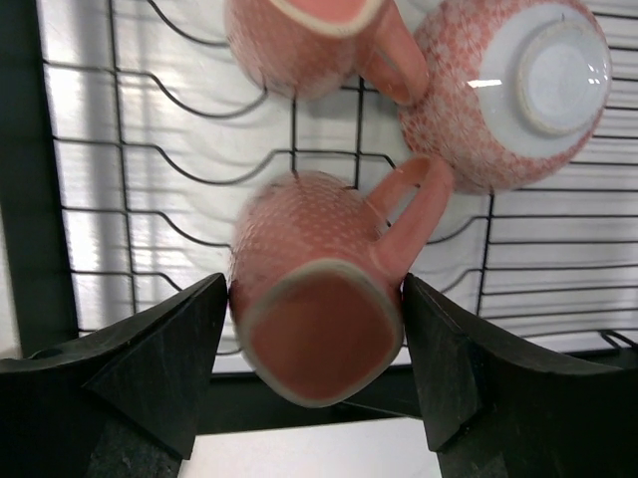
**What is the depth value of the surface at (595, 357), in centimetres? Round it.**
The camera is 29 centimetres from the surface at (595, 357).

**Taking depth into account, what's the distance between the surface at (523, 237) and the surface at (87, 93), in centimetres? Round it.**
Estimated: 27 centimetres.

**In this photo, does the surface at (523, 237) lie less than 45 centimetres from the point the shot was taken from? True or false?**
true

